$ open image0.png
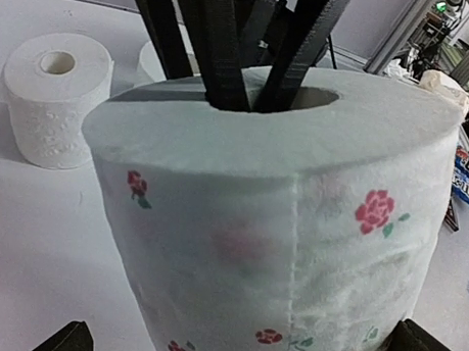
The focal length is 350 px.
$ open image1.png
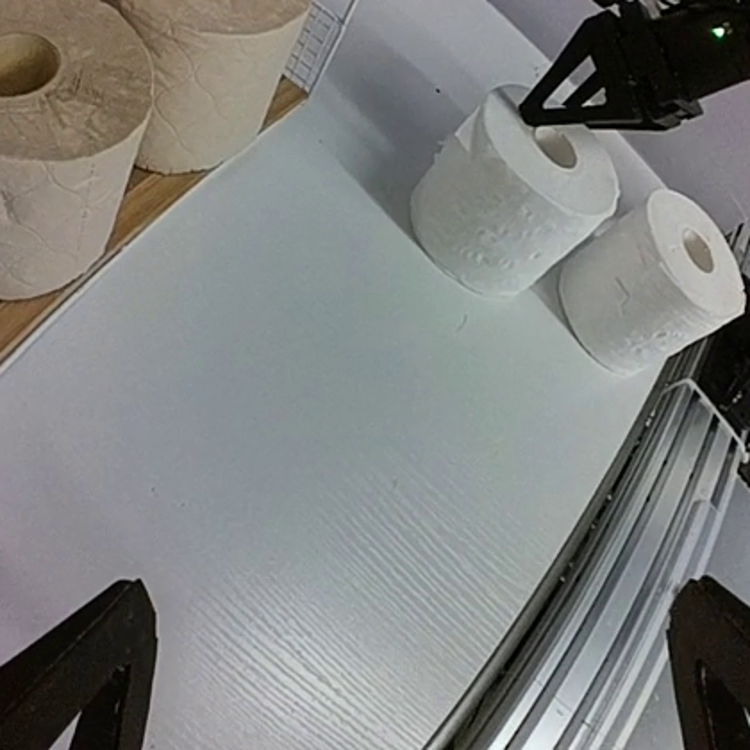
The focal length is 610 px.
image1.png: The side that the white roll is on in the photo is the right.
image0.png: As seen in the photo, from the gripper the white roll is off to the left.
